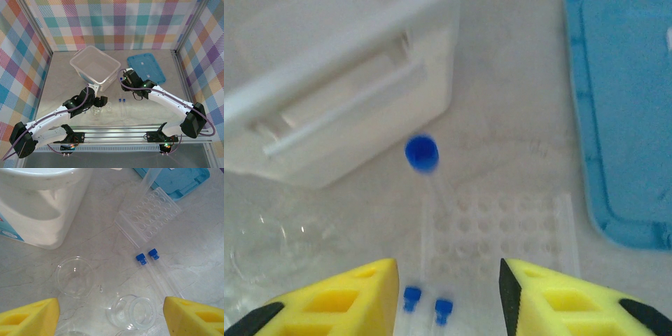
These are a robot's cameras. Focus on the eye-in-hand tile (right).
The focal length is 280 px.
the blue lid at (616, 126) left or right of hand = right
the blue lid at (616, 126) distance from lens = 28.7 cm
